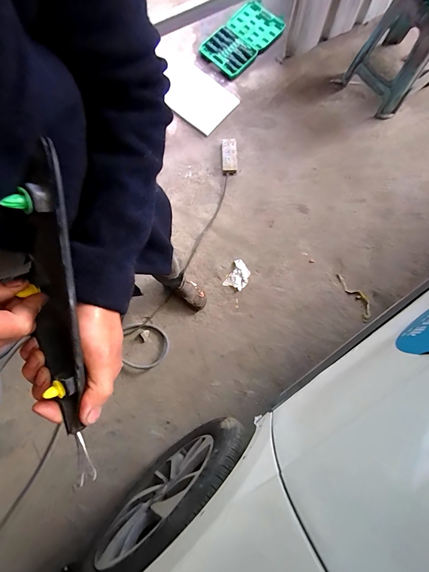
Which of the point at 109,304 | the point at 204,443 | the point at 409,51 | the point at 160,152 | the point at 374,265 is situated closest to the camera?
the point at 109,304

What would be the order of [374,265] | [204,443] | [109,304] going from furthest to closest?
[374,265]
[204,443]
[109,304]

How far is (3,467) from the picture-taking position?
1.284 m

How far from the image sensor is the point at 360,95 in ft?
5.565

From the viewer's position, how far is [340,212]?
1508 millimetres

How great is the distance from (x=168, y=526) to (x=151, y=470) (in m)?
0.546

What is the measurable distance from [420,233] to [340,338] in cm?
73.1

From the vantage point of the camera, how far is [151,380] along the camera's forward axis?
4.270 ft

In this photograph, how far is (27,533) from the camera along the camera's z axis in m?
1.233

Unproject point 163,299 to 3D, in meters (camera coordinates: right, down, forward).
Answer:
(-0.254, 0.068, 1.406)

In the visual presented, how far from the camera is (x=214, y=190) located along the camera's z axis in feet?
5.034

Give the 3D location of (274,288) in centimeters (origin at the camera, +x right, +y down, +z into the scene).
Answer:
(30.9, 1.2, 142.5)

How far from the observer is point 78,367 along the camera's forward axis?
0.775 ft

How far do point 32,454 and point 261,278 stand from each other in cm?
133.8

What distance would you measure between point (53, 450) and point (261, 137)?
1.905 metres

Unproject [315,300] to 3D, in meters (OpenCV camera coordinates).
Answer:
(0.510, 0.074, 1.396)

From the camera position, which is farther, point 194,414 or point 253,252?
point 253,252

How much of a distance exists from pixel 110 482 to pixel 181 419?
1.414ft

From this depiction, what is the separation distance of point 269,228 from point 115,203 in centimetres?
127.9

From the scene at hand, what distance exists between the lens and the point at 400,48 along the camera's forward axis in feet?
5.541

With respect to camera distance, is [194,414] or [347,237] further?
[347,237]

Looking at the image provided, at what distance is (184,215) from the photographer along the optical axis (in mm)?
1499

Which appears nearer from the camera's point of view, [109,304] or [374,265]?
[109,304]
